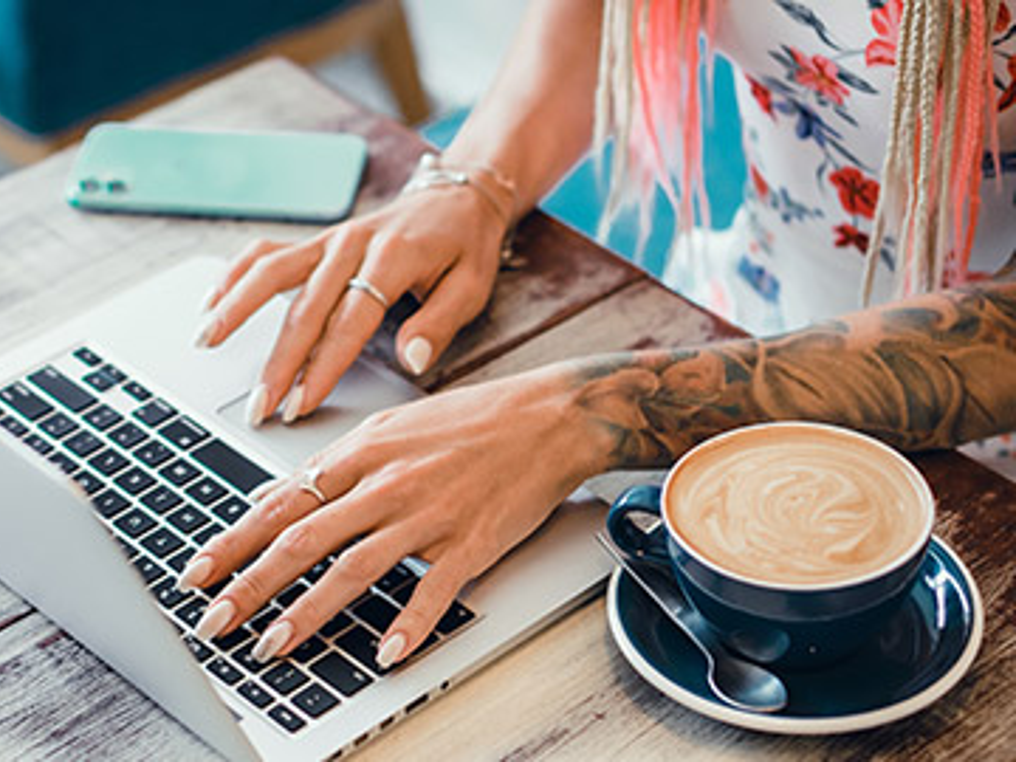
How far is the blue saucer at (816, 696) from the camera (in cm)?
133.5
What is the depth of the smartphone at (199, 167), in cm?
167.9
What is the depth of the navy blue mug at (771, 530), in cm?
130.4
